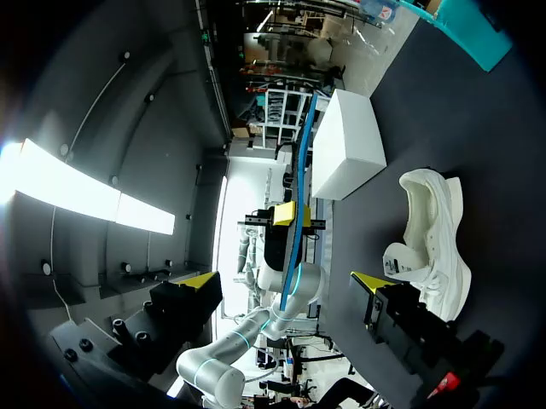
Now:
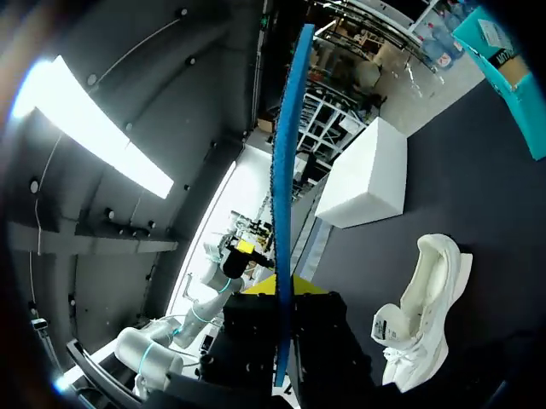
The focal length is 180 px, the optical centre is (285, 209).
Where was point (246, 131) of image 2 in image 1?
[225, 144]
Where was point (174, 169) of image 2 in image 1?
[171, 203]
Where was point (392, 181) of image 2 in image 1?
[366, 140]
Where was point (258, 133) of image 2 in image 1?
[236, 142]
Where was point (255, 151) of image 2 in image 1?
[240, 159]
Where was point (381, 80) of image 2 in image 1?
[335, 52]
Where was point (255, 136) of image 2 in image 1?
[235, 146]
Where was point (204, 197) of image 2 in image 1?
[208, 219]
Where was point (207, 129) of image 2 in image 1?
[189, 156]
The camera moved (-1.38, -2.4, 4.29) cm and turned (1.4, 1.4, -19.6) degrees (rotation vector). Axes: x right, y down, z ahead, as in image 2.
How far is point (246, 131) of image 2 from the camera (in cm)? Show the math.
In image 1: (225, 144)
Lens distortion: too large to triangulate
Depth ≈ 491.2 cm
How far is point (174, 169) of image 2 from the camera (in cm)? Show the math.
In image 1: (171, 203)
Lens distortion: too large to triangulate
Depth ≈ 339.3 cm
